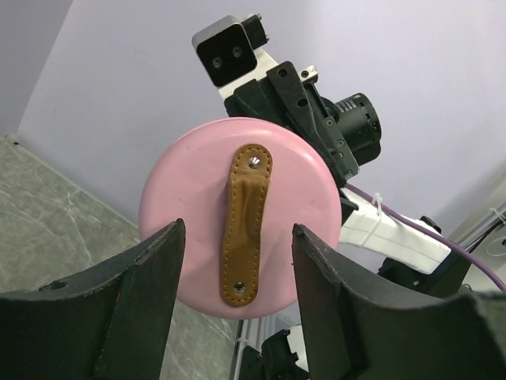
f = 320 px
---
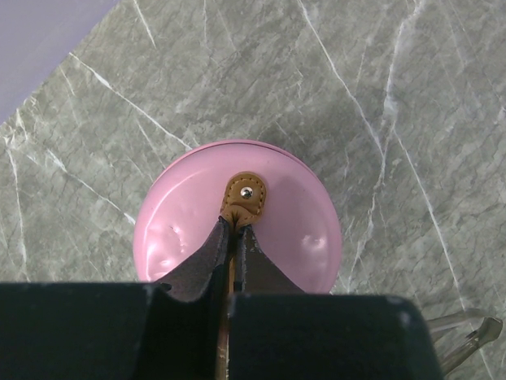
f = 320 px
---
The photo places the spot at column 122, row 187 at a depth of 13.2 inches.
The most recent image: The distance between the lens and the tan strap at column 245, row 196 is 5.9 inches.
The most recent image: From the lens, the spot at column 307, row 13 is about 12.4 inches away.
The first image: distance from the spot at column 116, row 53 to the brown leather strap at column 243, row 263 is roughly 27.5 inches
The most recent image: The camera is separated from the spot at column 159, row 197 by 6.1 inches.
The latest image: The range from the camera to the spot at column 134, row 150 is 13.1 inches.
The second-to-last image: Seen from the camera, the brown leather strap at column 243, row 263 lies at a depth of 6.2 inches.
